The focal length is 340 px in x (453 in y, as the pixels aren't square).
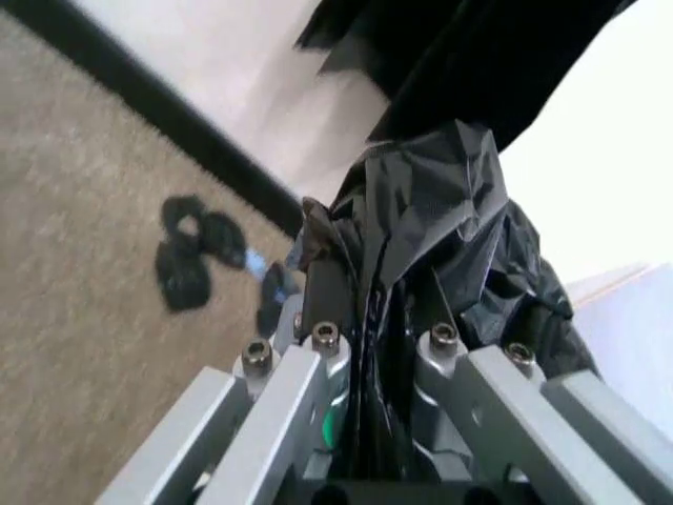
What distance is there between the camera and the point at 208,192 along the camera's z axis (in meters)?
0.434

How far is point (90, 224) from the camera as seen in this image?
1.038 feet

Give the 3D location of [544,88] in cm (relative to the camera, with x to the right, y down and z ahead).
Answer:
(18.6, -11.1, 29.8)

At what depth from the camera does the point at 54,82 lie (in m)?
0.338

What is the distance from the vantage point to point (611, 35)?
14.42 inches

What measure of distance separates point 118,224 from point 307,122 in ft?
0.729

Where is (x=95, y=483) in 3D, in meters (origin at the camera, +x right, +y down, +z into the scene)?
(-0.175, 0.125, 0.248)

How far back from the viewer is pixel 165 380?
316 millimetres

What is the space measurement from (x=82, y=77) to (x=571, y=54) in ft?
1.554

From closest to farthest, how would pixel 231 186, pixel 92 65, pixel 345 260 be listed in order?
pixel 345 260, pixel 92 65, pixel 231 186

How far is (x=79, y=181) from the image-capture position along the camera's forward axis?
0.322 metres

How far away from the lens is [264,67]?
374 mm

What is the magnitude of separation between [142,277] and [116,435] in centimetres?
11.3

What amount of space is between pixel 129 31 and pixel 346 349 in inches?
15.09

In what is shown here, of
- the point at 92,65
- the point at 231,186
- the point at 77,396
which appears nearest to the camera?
the point at 77,396

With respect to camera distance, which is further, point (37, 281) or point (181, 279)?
point (181, 279)

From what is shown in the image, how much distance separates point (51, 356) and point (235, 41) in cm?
27.1

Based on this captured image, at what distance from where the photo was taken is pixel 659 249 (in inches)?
22.52

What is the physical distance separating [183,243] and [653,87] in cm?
56.9

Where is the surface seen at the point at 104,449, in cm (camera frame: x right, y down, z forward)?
(-17.7, 11.2, 26.2)

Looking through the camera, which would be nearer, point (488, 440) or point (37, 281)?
point (488, 440)

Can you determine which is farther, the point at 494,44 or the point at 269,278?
the point at 269,278

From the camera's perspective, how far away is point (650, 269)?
0.598 meters
